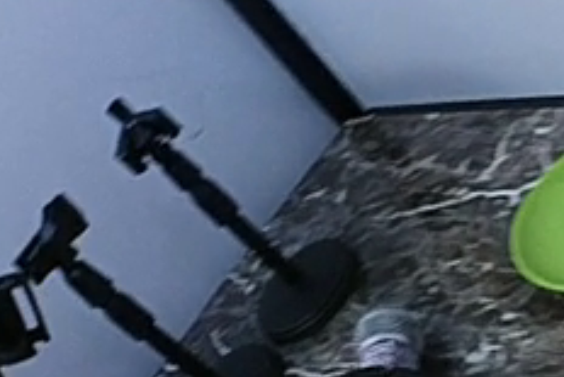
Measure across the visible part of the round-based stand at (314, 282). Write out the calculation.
True span ≈ 10.5 cm
Edges: (264, 333), (349, 248)
Span in pixels = sqrt((349 - 264)^2 + (333 - 248)^2) = 120 px
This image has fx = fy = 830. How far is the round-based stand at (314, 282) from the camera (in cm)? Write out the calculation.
Depth = focal length * true span / span in pixels = 830 * 10.5 / 120 = 72.6 cm
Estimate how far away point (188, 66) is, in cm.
88.4
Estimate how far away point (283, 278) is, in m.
0.733
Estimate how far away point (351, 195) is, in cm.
82.6
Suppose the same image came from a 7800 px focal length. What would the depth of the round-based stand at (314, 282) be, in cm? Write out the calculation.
Depth = focal length * true span / span in pixels = 7800 * 10.5 / 120 = 682.5 cm
